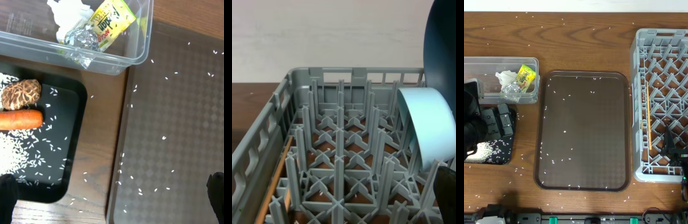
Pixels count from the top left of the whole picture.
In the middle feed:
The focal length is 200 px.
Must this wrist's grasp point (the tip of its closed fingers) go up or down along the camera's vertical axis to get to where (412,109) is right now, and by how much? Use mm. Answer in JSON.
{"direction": "up", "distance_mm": 37}

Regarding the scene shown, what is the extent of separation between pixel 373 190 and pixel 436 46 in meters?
0.267

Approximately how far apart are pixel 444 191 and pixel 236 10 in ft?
1.984

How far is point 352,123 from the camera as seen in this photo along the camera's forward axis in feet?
1.335

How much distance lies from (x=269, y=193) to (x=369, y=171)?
140 millimetres

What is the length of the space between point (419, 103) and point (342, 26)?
37.2 cm

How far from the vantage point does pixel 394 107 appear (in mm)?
429

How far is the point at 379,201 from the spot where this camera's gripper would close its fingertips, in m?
0.174

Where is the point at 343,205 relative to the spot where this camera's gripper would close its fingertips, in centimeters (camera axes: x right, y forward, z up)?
(0.5, 15.5, -8.0)

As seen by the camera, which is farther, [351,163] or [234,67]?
[234,67]

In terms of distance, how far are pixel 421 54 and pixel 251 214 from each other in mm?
555

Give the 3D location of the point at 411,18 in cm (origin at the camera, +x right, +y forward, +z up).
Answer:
(17.2, 53.0, 24.2)

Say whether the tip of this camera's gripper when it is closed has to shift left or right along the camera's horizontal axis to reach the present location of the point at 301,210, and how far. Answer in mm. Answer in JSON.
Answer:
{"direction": "left", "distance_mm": 45}

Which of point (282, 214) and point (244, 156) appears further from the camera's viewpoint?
point (244, 156)

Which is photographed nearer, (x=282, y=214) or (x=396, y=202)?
(x=282, y=214)

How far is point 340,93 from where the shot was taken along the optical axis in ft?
1.348

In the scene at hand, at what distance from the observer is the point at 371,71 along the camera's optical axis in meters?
0.432

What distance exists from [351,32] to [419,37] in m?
0.186

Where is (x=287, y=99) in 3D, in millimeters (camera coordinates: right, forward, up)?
(-108, 376, 24)

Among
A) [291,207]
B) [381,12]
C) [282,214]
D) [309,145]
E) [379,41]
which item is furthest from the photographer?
[379,41]

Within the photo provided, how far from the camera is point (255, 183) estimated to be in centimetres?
23.3

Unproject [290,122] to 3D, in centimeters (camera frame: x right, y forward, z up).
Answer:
(-10.5, 38.6, -2.1)

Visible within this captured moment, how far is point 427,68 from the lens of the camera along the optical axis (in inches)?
14.80

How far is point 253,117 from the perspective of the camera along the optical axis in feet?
1.439

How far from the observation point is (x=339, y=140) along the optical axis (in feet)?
0.861

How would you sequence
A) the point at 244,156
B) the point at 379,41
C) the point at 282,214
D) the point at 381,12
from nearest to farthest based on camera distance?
the point at 282,214
the point at 244,156
the point at 381,12
the point at 379,41

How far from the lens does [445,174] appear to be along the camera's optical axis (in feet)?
0.281
